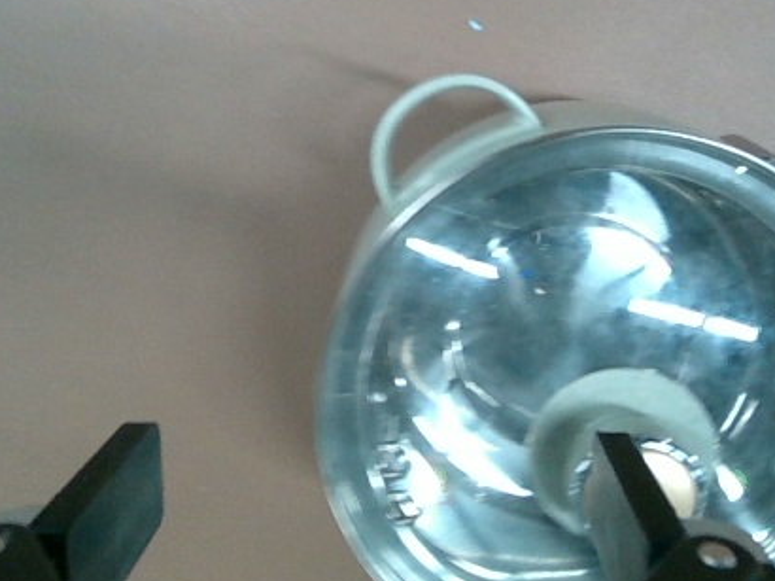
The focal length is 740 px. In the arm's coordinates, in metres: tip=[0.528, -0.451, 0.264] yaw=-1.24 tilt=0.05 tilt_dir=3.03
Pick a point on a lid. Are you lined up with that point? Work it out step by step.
Lid: at (641, 282)
Where the gripper would land: (406, 296)
Gap right in the picture ≈ 0.123 m
Gap up in the picture ≈ -0.019 m
Picture right, in the arm's axes = (cos(yaw), sin(yaw)) = (cos(-1.24), sin(-1.24)) = (0.325, -0.946)
Picture up, in the arm's axes = (-sin(yaw), cos(yaw)) = (0.946, 0.325)
Move = gap right * picture right + gap up * picture up = 0.123 * (0.325, -0.946) + (-0.019) * (0.946, 0.325) = (0.022, -0.123) m
Goal = tip + move = (0.528, -0.451) + (0.022, -0.123) = (0.550, -0.574) m
Distance to move = sqrt(0.022^2 + (-0.123)^2) = 0.125 m
Lined up (within 0.02 m)? 0.125 >= 0.02, so no
